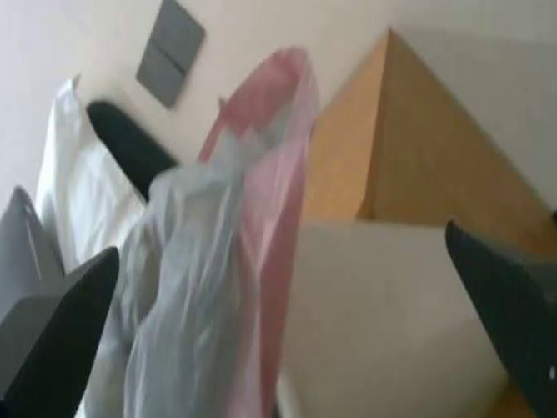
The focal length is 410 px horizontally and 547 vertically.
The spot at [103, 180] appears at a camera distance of 828mm.
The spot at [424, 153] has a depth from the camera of 538mm.
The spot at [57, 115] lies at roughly 803mm from the camera.
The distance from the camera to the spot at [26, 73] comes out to 923mm.
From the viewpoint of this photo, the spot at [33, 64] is 903mm away.
